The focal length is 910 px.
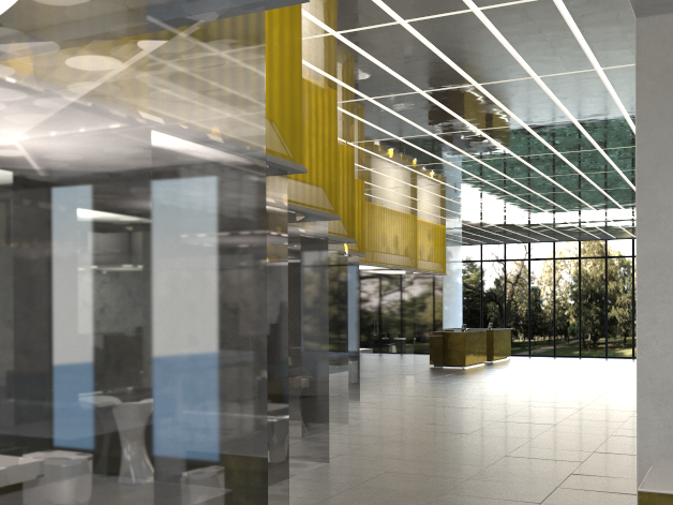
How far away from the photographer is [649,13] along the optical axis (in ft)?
32.4

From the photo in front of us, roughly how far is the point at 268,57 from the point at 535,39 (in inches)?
189

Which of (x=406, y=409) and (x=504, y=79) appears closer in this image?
(x=504, y=79)

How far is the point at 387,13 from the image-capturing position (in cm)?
1116

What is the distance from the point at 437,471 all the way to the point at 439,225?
25.1 m

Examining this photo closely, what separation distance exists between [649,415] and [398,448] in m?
6.99

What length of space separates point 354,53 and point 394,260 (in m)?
19.8

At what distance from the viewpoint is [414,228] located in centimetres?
3435

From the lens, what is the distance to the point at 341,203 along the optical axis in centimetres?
1922

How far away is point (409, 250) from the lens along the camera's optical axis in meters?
33.8

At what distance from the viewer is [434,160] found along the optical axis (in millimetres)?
22055

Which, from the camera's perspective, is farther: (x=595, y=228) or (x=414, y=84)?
(x=595, y=228)

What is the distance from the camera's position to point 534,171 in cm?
2419

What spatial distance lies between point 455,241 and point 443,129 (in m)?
30.3

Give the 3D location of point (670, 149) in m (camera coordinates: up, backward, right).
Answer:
(0.99, -9.82, 3.26)

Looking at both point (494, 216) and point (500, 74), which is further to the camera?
point (494, 216)

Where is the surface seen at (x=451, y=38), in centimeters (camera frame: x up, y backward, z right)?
(272, -1229, 143)

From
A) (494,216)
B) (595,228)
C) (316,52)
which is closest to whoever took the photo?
(316,52)

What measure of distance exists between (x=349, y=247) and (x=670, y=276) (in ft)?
47.7

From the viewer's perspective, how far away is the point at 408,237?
1329 inches

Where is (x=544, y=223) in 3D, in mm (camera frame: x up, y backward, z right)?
(1090, -38869, 8251)

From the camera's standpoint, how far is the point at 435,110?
16660 mm

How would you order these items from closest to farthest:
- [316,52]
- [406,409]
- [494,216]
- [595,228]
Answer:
[316,52] < [406,409] < [494,216] < [595,228]
